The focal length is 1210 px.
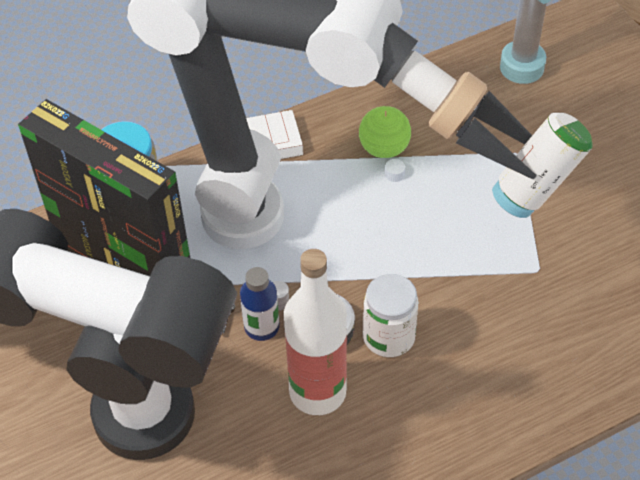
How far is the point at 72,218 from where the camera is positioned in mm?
1622

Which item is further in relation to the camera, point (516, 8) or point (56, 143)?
point (516, 8)

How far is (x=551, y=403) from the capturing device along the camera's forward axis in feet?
5.231

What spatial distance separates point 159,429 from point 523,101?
79.1 cm

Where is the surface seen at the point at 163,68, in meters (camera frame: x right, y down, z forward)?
(-0.388, -0.425, 2.997)

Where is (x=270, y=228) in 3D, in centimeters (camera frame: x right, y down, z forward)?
(-7.1, -1.6, 173.3)

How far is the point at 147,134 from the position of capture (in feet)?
5.544

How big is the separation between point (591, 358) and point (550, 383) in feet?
0.232

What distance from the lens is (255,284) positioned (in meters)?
1.567

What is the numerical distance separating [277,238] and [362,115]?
27.2 cm

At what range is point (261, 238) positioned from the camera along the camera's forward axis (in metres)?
1.735

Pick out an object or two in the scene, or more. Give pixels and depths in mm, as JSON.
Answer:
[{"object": "jar", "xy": [544, 161], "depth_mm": 1445}, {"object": "cap", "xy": [394, 170], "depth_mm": 1806}]

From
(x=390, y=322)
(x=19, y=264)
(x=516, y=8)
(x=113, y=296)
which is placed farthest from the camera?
(x=516, y=8)

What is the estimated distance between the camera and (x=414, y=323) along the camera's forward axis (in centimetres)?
159.9

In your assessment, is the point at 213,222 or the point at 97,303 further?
the point at 213,222

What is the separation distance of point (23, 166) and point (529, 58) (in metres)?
1.373

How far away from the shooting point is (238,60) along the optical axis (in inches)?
118.50

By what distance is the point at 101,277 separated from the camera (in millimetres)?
1400
